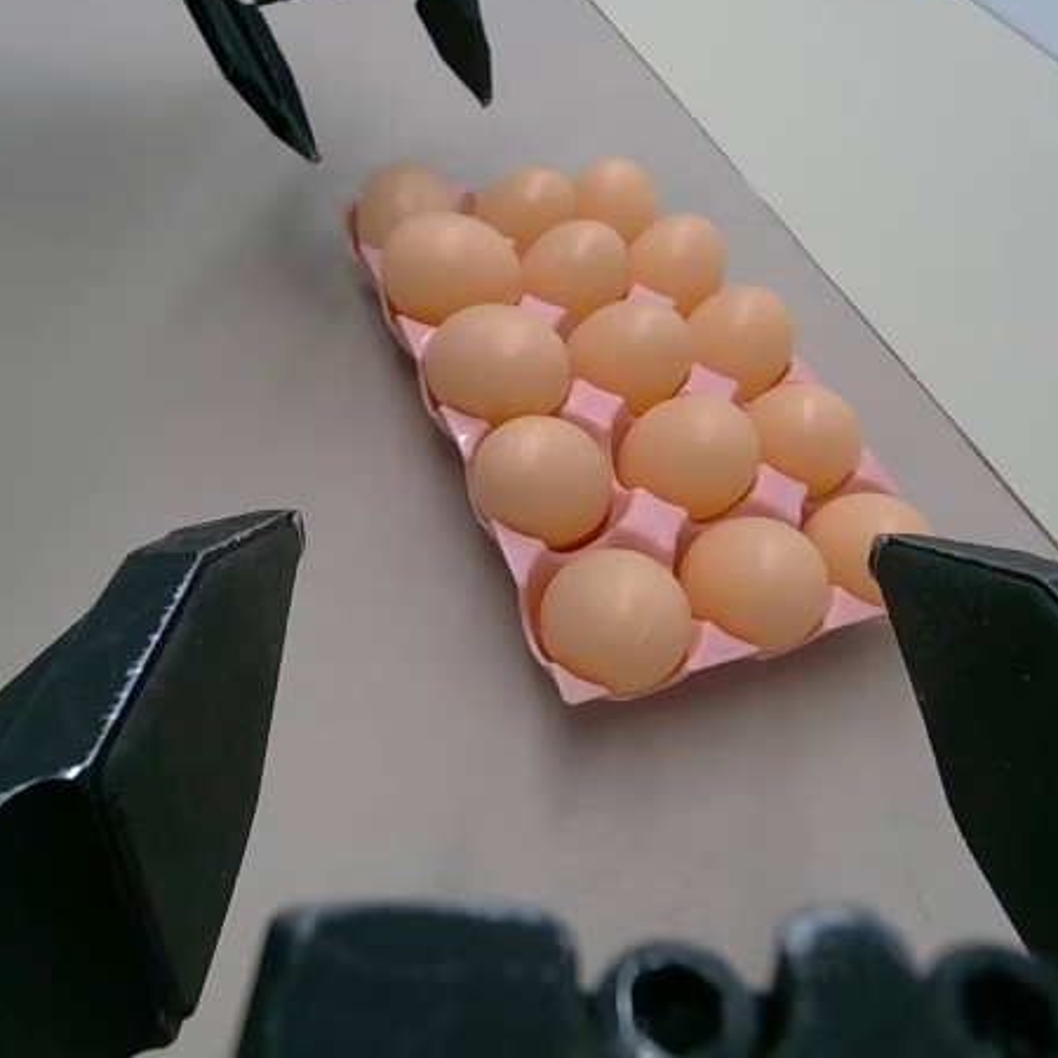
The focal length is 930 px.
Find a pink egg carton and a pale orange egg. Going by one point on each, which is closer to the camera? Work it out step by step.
Pink egg carton: at (643, 523), depth ≈ 26.6 cm
Pale orange egg: at (450, 264), depth ≈ 30.9 cm
Compare the depths: 26.6 < 30.9
Closer to the camera: pink egg carton
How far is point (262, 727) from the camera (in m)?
0.088
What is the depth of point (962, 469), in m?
0.359
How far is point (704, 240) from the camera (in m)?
0.356
